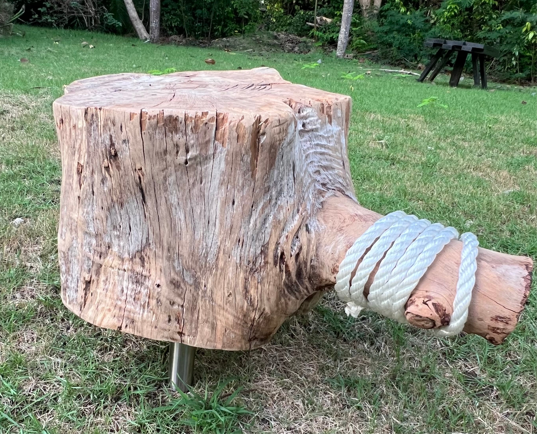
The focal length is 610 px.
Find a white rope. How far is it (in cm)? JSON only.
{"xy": [403, 267], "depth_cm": 89.6}
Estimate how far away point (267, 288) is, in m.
1.008
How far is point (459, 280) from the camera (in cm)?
86.3
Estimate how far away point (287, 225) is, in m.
1.012
